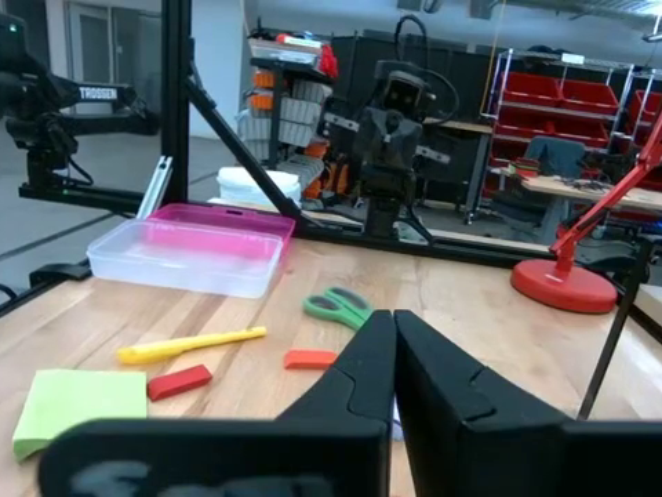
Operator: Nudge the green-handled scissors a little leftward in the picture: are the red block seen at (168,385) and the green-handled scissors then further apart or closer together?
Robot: Closer together.
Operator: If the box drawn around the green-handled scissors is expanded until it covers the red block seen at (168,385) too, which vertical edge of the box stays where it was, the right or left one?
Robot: Right.
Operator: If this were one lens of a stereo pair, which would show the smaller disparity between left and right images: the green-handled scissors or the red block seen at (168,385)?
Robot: The green-handled scissors.
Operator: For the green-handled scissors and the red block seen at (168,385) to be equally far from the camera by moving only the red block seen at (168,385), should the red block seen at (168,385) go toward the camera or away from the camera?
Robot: Away from the camera.
